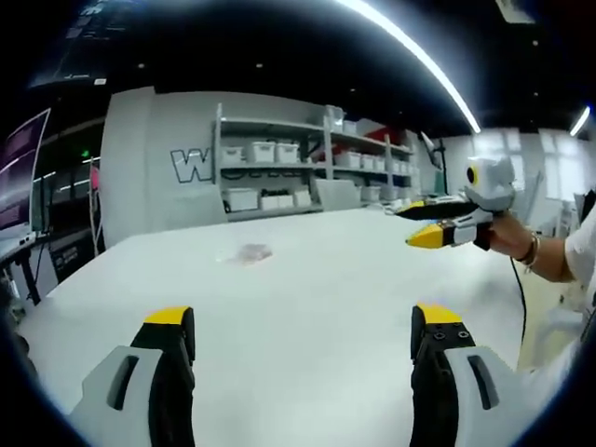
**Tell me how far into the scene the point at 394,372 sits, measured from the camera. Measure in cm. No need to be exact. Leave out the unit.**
12

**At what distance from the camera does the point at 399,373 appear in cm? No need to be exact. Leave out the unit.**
12

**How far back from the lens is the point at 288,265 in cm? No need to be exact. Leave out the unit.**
42

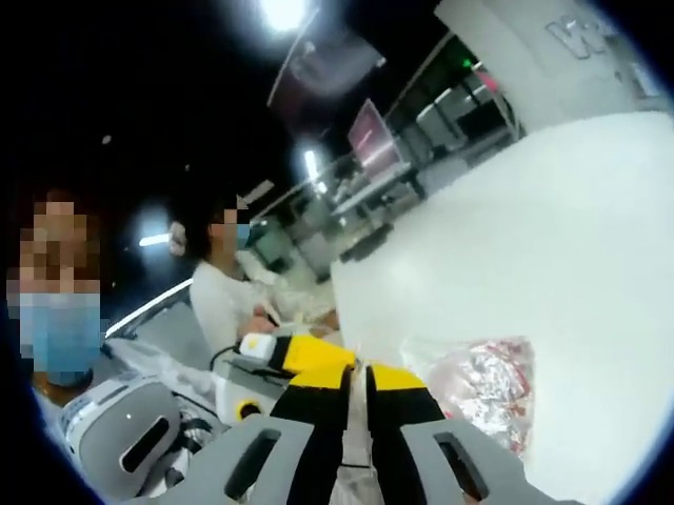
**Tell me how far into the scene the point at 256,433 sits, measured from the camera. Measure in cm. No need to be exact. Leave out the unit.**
5

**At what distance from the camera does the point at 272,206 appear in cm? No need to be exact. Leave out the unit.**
407

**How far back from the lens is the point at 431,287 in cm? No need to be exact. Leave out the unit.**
26

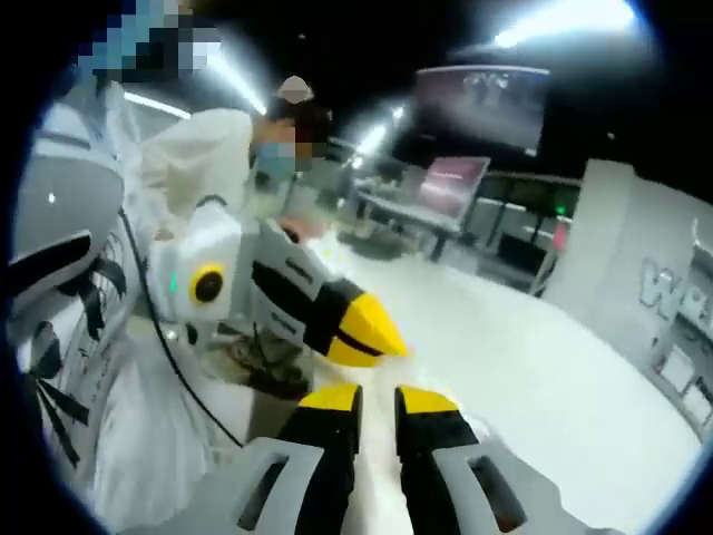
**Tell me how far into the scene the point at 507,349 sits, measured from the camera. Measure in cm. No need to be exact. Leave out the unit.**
33

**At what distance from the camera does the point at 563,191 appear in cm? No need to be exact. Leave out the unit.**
209

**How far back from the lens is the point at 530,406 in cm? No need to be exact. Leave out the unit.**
20

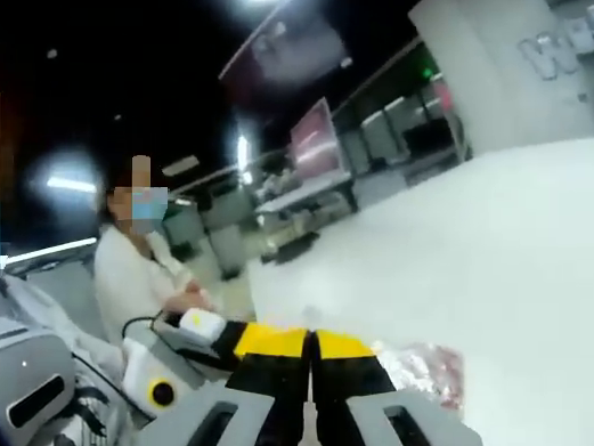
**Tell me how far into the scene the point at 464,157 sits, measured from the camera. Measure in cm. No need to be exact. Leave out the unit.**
217

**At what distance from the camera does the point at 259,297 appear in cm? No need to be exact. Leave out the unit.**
41

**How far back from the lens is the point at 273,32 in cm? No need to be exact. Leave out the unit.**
64

